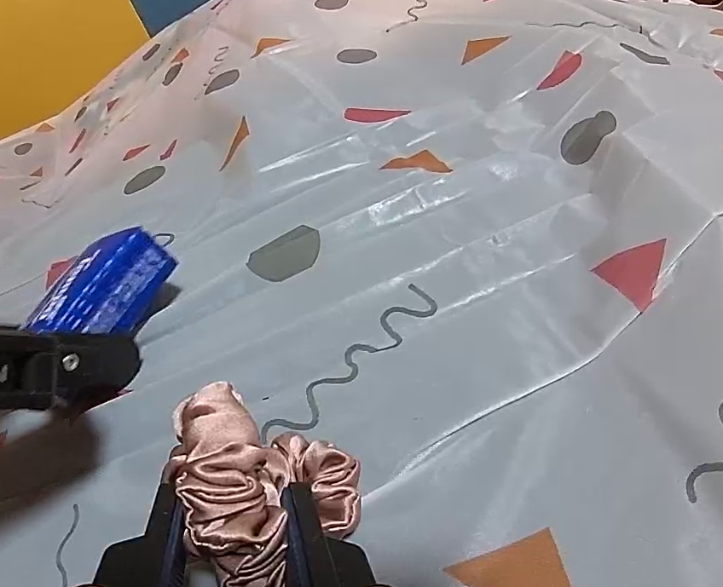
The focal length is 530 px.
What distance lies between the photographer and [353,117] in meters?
0.285

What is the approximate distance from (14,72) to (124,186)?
626 millimetres

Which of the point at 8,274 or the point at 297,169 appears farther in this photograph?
the point at 8,274

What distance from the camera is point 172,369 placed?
173 millimetres

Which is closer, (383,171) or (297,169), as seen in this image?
(383,171)

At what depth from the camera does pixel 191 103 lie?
1.338 ft

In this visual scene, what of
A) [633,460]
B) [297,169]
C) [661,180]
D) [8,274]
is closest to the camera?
[633,460]

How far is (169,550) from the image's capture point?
0.269 ft

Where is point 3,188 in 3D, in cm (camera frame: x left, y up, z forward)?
(43.9, 14.9, 54.4)

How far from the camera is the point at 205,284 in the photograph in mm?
205

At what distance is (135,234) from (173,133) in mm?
228

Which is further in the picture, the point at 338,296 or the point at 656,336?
the point at 338,296

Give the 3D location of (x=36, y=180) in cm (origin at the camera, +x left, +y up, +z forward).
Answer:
(41.1, 16.2, 57.9)

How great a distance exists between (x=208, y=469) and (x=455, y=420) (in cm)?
6.5

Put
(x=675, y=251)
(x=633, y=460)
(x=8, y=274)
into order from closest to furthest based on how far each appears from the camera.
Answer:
(x=633, y=460) → (x=675, y=251) → (x=8, y=274)

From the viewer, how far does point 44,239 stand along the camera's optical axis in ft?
0.995

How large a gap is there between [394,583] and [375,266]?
0.363ft

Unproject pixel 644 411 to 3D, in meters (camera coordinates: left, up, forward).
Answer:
(-0.074, -0.026, 0.117)

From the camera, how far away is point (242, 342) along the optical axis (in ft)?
0.572

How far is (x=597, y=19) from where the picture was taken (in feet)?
1.012

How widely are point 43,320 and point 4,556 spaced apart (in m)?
0.093

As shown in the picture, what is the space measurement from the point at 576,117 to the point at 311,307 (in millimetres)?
154

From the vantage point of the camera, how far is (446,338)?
15.5 cm
